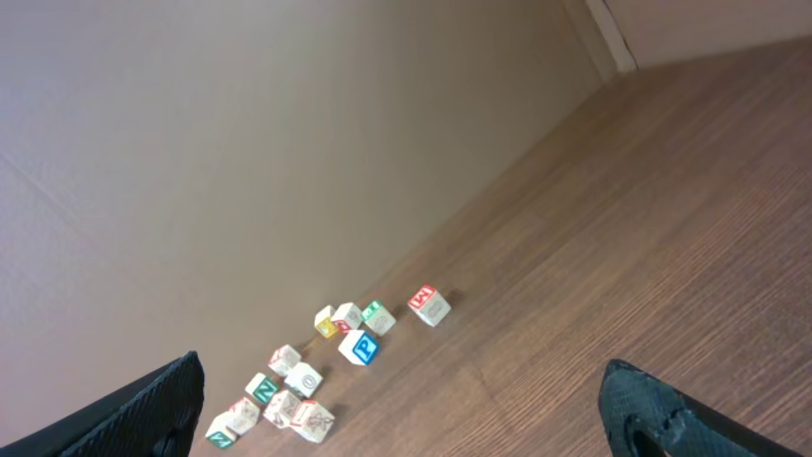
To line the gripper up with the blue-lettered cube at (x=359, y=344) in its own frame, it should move 0.053 metres to the left and 0.259 metres down.
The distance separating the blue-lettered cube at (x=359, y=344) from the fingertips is 0.411 metres.
